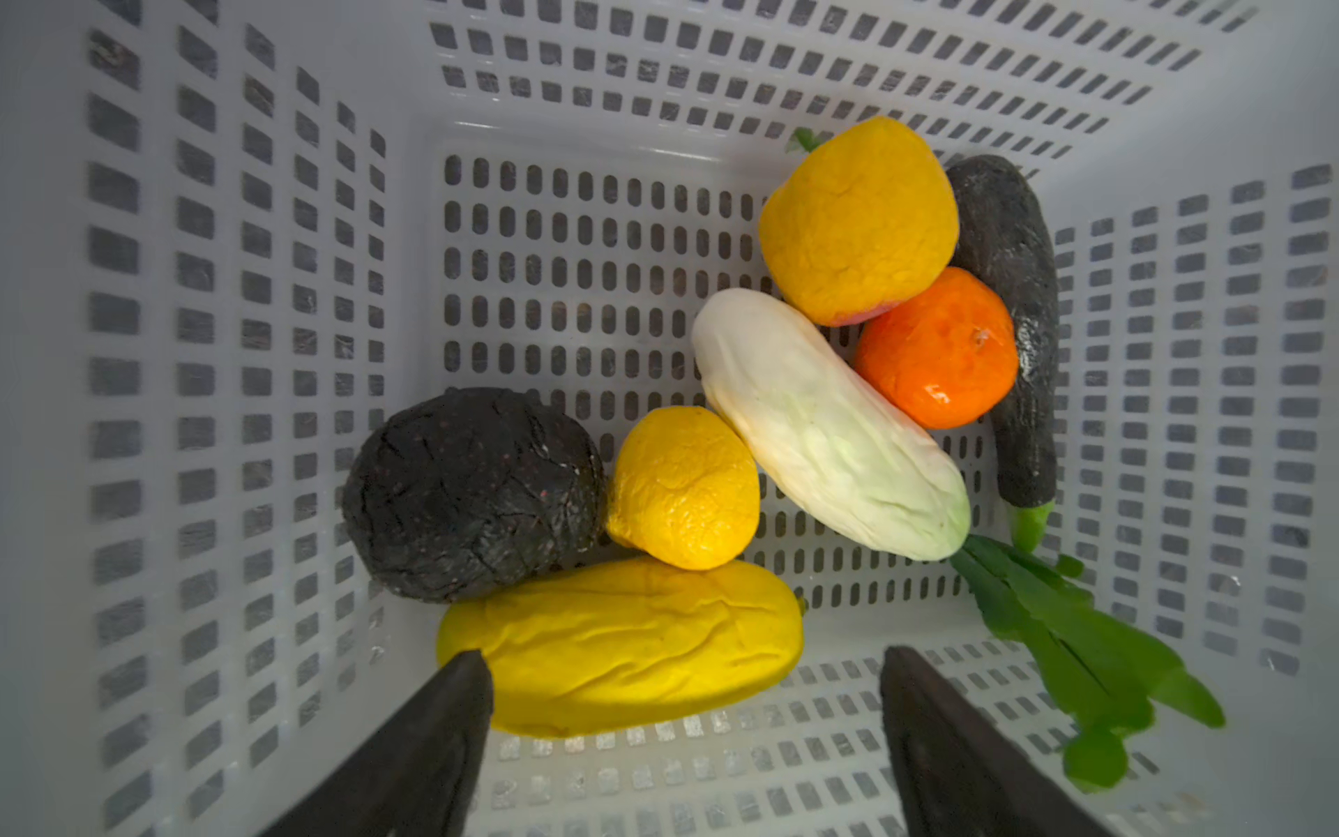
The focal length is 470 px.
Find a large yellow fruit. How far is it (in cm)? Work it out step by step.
Position in the image: (858, 224)
Edge pixels: (818, 147), (899, 302)
Apparent span = sqrt((899 - 818)^2 + (302 - 147)^2) = 175 px
Physical span: about 5.4 cm
Depth = focal length * physical span / apparent span = 470 * 5.4 / 175 = 14.5 cm
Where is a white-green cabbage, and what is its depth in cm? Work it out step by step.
Position in the image: (853, 460)
Edge pixels: (699, 314), (951, 554)
Apparent span = sqrt((951 - 699)^2 + (554 - 314)^2) = 348 px
Physical span: about 12.6 cm
Depth = focal length * physical span / apparent span = 470 * 12.6 / 348 = 17.0 cm
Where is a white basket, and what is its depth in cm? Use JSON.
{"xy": [244, 155], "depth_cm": 11.4}
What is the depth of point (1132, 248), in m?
0.18
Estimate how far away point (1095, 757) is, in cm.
15.1
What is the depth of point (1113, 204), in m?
0.18
